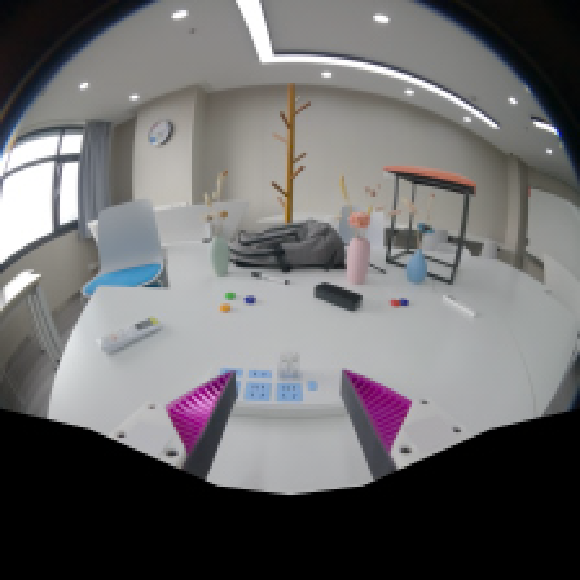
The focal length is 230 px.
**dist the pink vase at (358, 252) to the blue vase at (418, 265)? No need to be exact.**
26 cm

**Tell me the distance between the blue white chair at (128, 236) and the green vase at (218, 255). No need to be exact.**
76 cm

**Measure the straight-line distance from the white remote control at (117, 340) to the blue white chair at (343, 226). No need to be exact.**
173 cm

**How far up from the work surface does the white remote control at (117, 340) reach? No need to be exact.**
4 cm

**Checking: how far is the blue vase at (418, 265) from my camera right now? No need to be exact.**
76 cm

